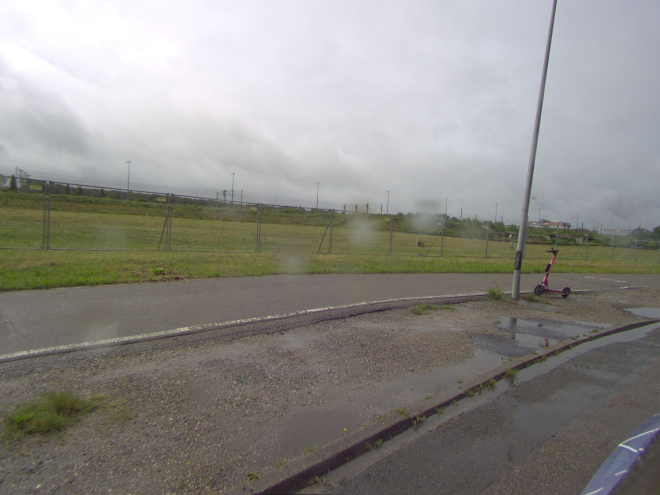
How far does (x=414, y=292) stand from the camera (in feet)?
29.8

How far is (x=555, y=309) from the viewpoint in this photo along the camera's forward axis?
9.09 meters

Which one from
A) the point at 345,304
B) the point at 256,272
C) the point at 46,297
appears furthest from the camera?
the point at 256,272

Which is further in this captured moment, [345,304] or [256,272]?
[256,272]

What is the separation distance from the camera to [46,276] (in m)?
6.94

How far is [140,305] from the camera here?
221 inches

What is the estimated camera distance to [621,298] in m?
11.6

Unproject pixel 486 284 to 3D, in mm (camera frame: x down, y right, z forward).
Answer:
(941, 4178, 11328)

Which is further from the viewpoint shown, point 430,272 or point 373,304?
point 430,272

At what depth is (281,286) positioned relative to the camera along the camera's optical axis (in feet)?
26.1

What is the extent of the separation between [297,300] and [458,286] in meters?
5.13

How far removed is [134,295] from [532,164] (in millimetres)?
9163

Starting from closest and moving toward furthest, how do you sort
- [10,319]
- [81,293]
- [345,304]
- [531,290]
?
[10,319], [81,293], [345,304], [531,290]

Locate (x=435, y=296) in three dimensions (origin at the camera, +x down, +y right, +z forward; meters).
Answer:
(1.00, 2.22, 8.86)

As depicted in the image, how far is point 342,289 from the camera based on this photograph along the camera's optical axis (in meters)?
8.35

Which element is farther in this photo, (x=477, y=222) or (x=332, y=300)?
(x=477, y=222)

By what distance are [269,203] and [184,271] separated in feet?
25.4

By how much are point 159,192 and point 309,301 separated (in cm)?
841

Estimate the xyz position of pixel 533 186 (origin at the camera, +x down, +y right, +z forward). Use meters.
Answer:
(-1.39, 4.79, 10.02)

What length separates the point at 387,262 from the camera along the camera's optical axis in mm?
13836

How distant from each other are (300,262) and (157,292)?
18.5 ft

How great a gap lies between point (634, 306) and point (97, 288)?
12.0 m

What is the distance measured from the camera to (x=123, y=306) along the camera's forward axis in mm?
5480
